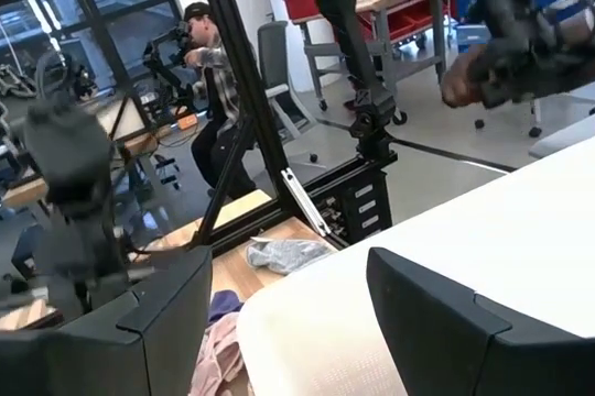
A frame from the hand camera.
* **the pink garment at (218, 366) distance (gripper tips):** 38 cm
